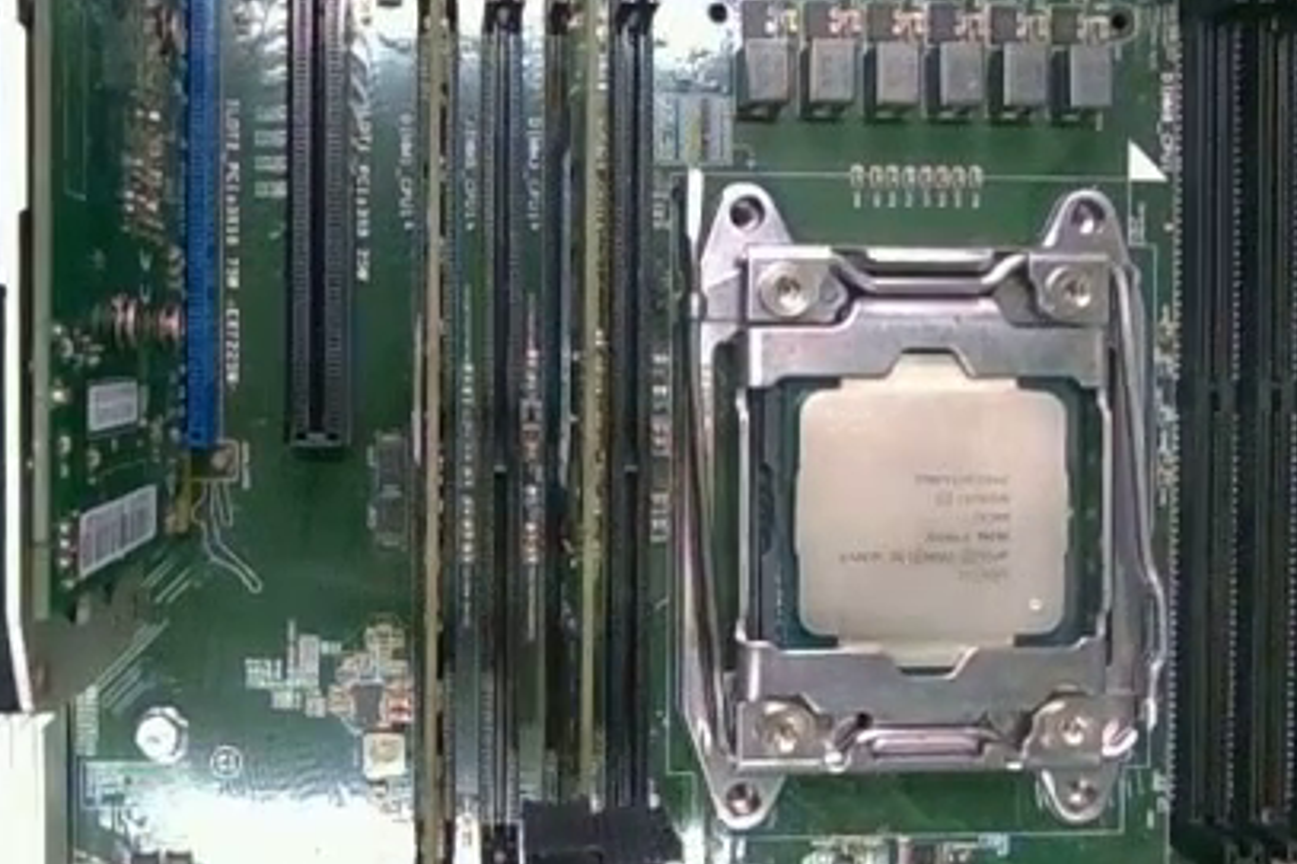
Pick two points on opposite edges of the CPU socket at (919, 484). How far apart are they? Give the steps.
Real size: about 8.3 cm
Edge pixels: (919, 250), (919, 769)
Apparent size = 769 - 250 = 519 px
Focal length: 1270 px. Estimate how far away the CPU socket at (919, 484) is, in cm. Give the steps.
Distance from the camera = focal length * real size / apparent size = 1270 * 8.3 / 519 = 20.3 cm
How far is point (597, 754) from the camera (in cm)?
20.0
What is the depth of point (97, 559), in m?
0.15
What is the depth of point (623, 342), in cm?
20.1
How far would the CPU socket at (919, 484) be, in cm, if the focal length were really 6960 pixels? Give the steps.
Distance from the camera = focal length * real size / apparent size = 6960 * 8.3 / 519 = 111.3 cm
